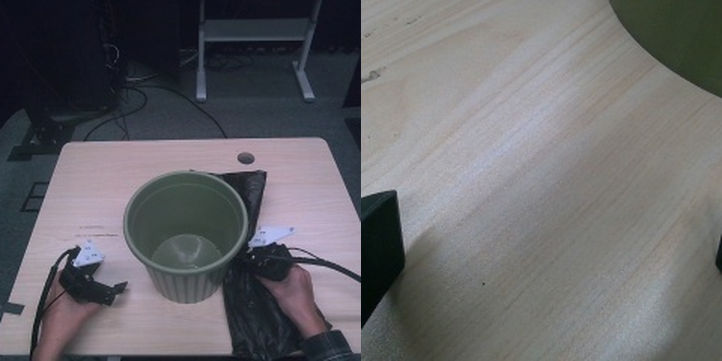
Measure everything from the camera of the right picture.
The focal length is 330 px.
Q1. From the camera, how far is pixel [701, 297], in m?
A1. 0.093 m

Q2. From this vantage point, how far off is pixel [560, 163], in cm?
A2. 11.1 cm

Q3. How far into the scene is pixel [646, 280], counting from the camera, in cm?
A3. 9.5 cm

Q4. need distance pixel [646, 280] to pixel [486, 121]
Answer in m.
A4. 0.074 m

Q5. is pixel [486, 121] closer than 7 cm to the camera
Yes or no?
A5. no

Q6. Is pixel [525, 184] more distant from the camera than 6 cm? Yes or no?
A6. yes

